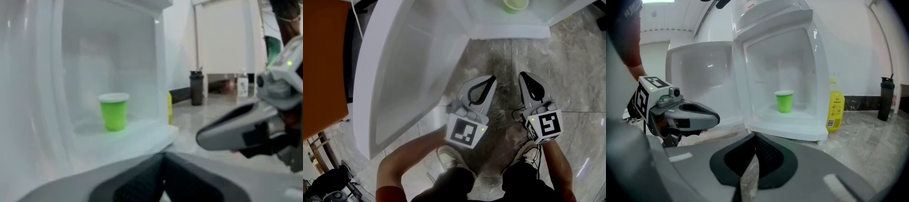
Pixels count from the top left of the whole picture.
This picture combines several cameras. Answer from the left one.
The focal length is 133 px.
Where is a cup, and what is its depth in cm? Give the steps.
Position in the image: (114, 112)
Edges: (101, 112), (126, 112)
Apparent size = 126 − 101 = 25 px
Physical size ≈ 5.5 cm
Distance = focal length × physical size ÷ apparent size = 133 × 5.5 ÷ 25 = 29.3 cm
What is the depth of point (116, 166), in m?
0.077
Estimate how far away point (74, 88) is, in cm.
31.2
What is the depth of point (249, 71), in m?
0.787
